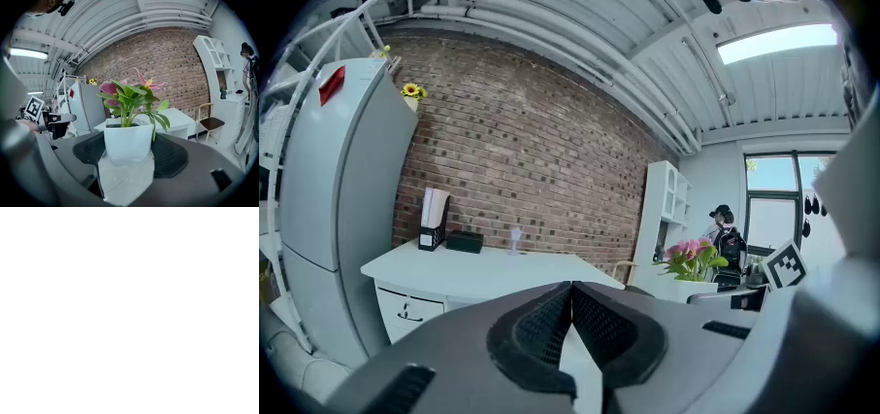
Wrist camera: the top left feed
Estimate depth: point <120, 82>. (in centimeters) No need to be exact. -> Estimated at 123 cm.
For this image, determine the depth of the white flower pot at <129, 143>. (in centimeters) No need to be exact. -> Somewhere near 7 cm.
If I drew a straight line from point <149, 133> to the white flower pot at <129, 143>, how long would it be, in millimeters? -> 30 mm
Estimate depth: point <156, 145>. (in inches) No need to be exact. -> About 3 in from the camera.
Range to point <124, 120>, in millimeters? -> Around 95 mm.
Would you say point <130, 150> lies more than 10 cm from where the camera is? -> no
